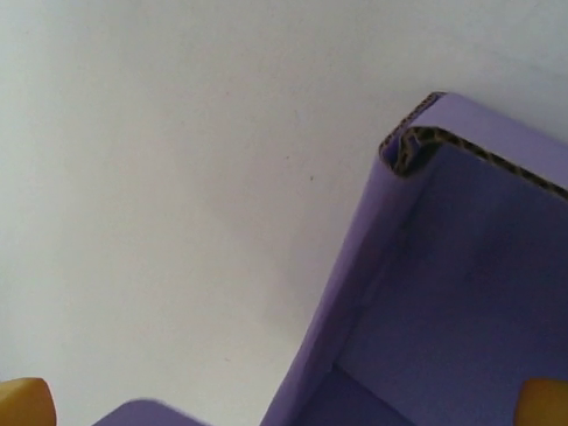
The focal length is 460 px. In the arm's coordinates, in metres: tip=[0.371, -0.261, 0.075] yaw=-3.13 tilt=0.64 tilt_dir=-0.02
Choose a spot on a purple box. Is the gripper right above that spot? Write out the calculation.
Purple box: at (498, 265)
Where the gripper would land: (404, 287)
Offset right in the picture ≈ 0.023 m
Offset up in the picture ≈ 0.015 m
Picture right, in the arm's axes = (cos(yaw), sin(yaw)) = (cos(-3.13), sin(-3.13)) = (-1.000, -0.012)
Picture up, in the arm's axes = (-sin(yaw), cos(yaw)) = (0.012, -1.000)
Move = offset right × picture right + offset up × picture up = 0.023 × (-1.000, -0.012) + 0.015 × (0.012, -1.000) = (-0.023, -0.015) m
New position = tip + move = (0.371, -0.261) + (-0.023, -0.015) = (0.348, -0.276) m
Distance to move = √((-0.023)² + (-0.015)²) = 0.027 m
Lined up (within 0.02 m)? 0.027 ≥ 0.02, so no
